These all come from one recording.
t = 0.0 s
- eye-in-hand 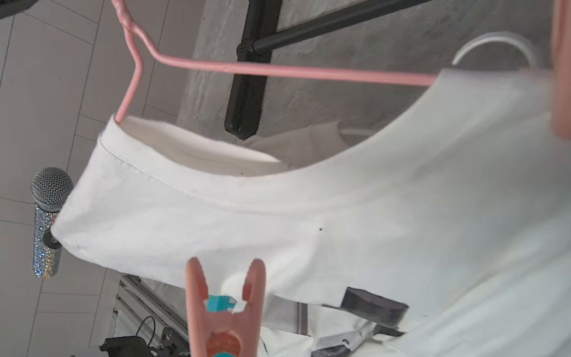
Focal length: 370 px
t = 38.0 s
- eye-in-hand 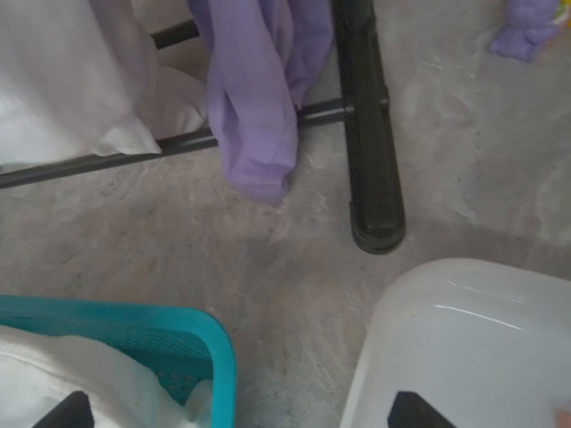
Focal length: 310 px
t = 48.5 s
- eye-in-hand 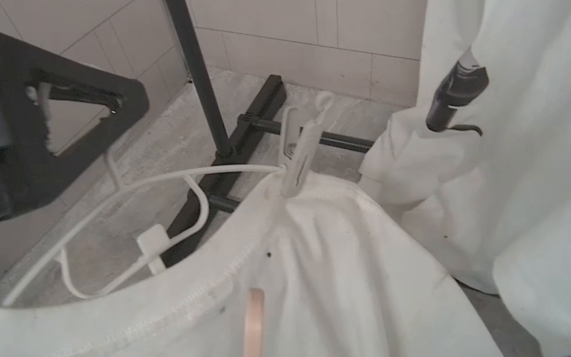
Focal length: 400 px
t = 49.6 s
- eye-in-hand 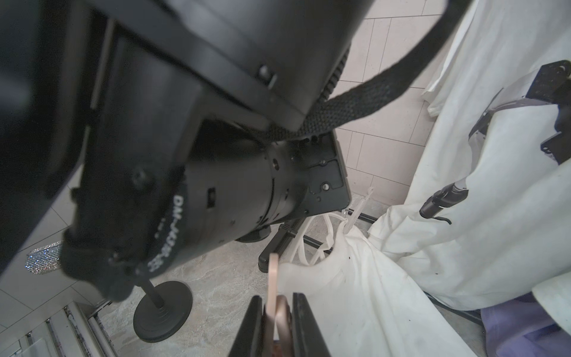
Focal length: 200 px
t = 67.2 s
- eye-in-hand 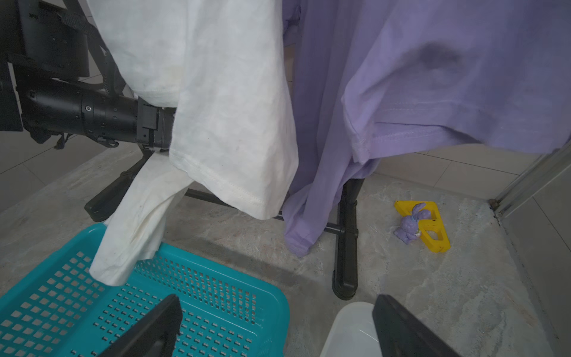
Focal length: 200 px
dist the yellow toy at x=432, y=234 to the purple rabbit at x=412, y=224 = 0.10 m
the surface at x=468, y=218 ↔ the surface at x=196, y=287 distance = 0.63 m
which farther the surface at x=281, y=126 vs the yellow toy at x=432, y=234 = the yellow toy at x=432, y=234
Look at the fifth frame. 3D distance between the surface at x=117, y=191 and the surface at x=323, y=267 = 0.51 m
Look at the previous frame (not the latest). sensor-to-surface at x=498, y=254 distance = 0.30 m
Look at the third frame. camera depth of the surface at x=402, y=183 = 0.51 m
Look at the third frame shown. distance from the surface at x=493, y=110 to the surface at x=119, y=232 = 0.51 m
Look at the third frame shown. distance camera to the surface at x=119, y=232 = 0.59 m
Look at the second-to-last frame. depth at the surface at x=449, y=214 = 0.39 m
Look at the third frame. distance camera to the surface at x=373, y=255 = 0.34 m
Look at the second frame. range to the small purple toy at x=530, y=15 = 0.27 m
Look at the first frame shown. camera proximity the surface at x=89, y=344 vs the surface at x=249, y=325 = the surface at x=249, y=325
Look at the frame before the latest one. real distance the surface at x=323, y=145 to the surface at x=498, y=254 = 0.37 m
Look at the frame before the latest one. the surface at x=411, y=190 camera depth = 0.50 m
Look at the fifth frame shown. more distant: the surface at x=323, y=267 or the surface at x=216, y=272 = the surface at x=323, y=267
